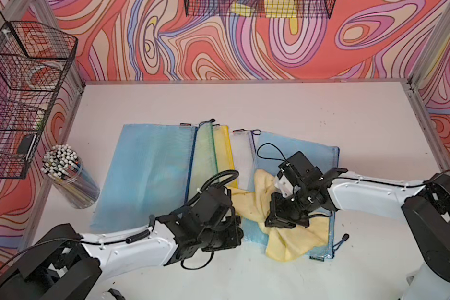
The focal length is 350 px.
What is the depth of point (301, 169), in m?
0.76
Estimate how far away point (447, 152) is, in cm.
109.7
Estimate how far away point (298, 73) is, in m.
1.25
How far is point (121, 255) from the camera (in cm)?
50.2
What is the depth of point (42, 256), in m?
0.45
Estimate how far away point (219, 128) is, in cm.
109.8
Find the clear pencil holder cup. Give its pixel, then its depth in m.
(62, 165), 0.809 m
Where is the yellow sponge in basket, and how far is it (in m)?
(281, 6), 0.932 m
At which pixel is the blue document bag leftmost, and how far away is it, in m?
(149, 169), 1.013 m
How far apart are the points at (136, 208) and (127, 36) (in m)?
0.54
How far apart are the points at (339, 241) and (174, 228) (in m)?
0.46
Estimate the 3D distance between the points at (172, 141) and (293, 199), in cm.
42.7
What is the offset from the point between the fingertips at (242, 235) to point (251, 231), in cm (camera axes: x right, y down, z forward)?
2.4, -0.2, 2.3
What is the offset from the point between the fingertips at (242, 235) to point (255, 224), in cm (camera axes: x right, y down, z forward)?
3.5, -1.7, 3.3
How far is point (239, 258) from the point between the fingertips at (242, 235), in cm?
5.6
